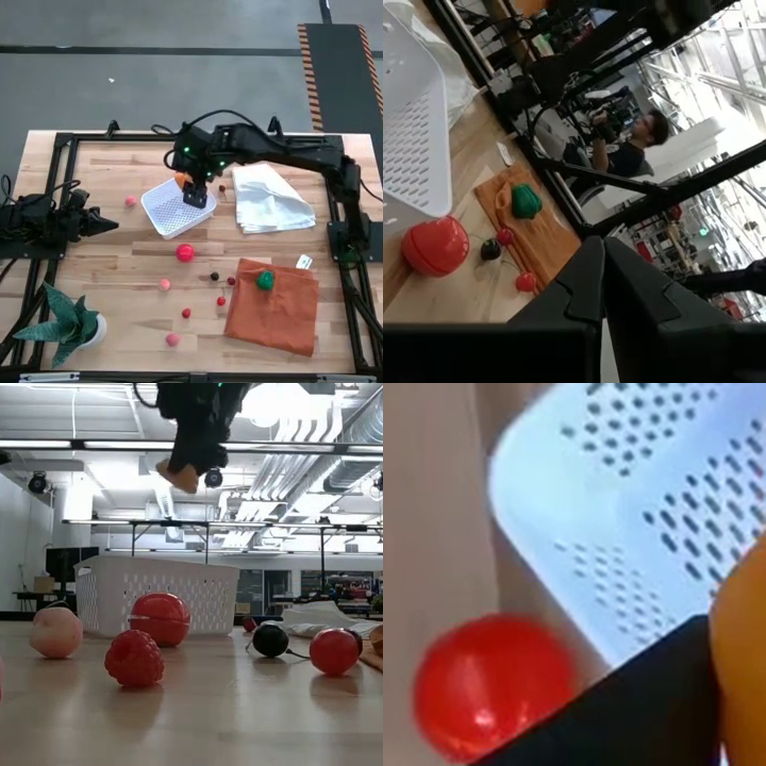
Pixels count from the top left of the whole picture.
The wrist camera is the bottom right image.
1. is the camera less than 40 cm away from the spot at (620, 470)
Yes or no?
yes
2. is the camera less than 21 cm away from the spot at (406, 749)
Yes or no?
no
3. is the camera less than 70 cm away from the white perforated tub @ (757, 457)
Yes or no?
yes
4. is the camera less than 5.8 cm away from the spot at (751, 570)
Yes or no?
no
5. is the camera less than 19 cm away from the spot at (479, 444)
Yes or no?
no
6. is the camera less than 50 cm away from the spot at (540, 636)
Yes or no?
yes
